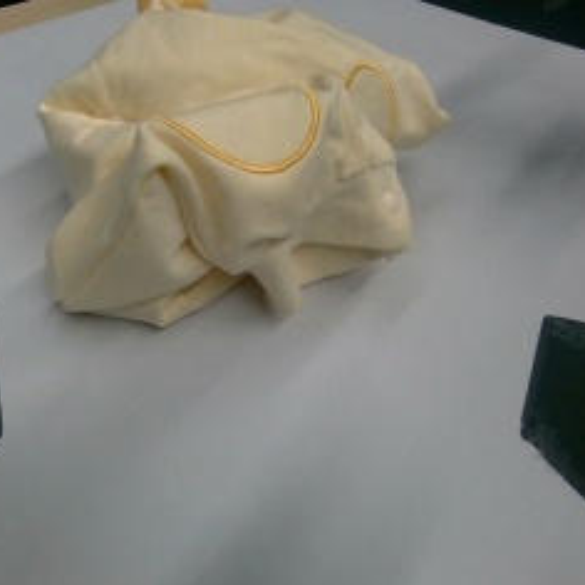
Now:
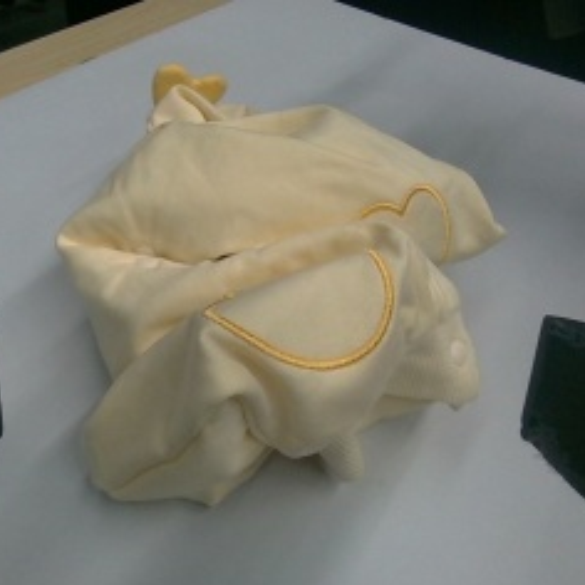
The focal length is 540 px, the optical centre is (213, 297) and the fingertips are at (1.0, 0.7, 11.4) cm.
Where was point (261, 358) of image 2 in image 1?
[191, 147]
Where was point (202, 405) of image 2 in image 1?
[136, 176]
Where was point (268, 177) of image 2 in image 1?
[226, 48]
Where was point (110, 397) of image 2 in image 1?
[70, 217]
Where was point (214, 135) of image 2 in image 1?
[181, 15]
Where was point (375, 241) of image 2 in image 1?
[311, 86]
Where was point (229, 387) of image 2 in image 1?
[158, 159]
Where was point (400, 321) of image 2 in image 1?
[328, 149]
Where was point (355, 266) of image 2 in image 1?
[288, 97]
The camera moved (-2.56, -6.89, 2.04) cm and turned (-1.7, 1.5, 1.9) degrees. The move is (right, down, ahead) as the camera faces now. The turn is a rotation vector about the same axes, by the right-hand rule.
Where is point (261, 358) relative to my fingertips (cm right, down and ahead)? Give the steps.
Match in image 1: (191, 147)
Lens distortion: small
Without the rotation = (191, 147) rotated by (1.7, -1.5, -1.9) degrees = (171, 130)
Disparity in y = 130 - 358 = -228 px
Pixels from centre = 130 - 297 = -167 px
Depth = (focal length * move down - pixels from centre * move ahead) / disparity = (540 * (-6.89) - (-167) * 2.04) / (-228) = (-3720.6 - (-340.68)) / (-228) = -3379.92 / (-228) = 14.8 cm
Right of the camera = (x - centre x) * depth / focal length = (261 - 213) * 14.8 / 540 = 1.3 cm
Down from the camera = (y - centre y) * depth / focal length = (358 - 297) * 14.8 / 540 = 1.7 cm
Offset = (right, down, depth) - fingertips = (1.3, 1.7, 14.8) - (1.0, 0.7, 11.4) = (0.3, 1.0, 3.4) cm
Between the fingers? no
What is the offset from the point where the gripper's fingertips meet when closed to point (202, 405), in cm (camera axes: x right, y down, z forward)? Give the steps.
Match in image 1: (136, 176)
Lens distortion: small
Without the rotation = (136, 176) rotated by (1.7, -1.5, -1.9) degrees = (117, 161)
Disparity in y = 161 - 405 = -244 px
Pixels from centre = 161 - 297 = -136 px
Depth = (focal length * move down - pixels from centre * move ahead) / disparity = (540 * (-6.89) - (-136) * 2.04) / (-244) = (-3720.6 - (-277.44)) / (-244) = -3443.16 / (-244) = 14.1 cm
Right of the camera = (x - centre x) * depth / focal length = (202 - 213) * 14.1 / 540 = -0.3 cm
Down from the camera = (y - centre y) * depth / focal length = (405 - 297) * 14.1 / 540 = 2.8 cm
Offset = (right, down, depth) - fingertips = (-0.3, 2.8, 14.1) - (1.0, 0.7, 11.4) = (-1.3, 2.1, 2.7) cm
Between the fingers? no
